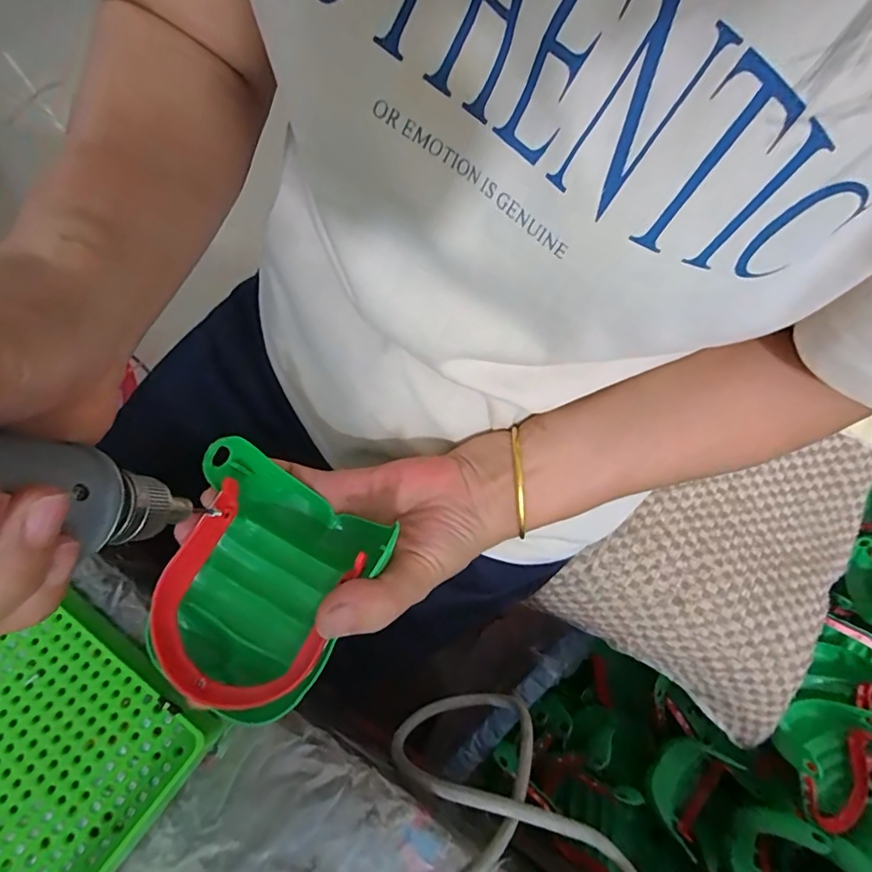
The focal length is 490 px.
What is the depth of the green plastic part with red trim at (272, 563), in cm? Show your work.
Endpoints: (311, 489), (189, 703)
Real size ≈ 11.0 cm
Apparent size = √((311 - 189)² + (703 - 489)²) = 246 px
Depth = focal length × real size / apparent size = 490 × 11.0 / 246 = 21.9 cm
